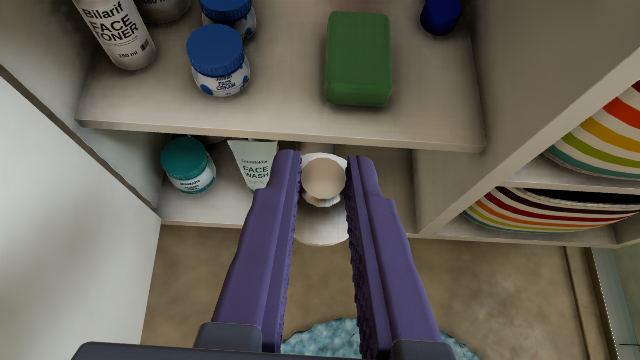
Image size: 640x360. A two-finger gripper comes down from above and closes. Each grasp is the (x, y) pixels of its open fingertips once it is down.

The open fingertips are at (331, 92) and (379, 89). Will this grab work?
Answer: No

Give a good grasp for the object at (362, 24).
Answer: [[314, 64], [396, 68]]

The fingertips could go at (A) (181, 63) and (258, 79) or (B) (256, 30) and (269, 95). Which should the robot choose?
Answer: A

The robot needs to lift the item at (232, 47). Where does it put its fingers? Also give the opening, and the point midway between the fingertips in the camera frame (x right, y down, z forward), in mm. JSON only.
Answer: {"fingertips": [[180, 76], [258, 60]], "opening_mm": 77, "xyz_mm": [-98, -111, 371]}

